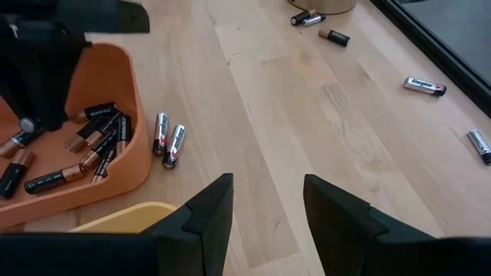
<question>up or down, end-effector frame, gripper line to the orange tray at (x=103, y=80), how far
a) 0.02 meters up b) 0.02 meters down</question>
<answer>a</answer>
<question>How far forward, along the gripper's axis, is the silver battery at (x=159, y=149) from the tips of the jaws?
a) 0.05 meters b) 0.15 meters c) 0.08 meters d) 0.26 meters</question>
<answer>b</answer>
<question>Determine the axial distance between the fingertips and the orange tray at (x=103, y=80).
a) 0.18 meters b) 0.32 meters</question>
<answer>a</answer>
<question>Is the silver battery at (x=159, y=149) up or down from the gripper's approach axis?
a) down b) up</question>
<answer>a</answer>
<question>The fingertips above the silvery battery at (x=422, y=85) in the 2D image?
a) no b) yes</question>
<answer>a</answer>
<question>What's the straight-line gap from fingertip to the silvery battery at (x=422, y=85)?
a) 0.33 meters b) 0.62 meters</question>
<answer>a</answer>
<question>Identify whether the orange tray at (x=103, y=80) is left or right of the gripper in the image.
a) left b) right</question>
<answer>a</answer>
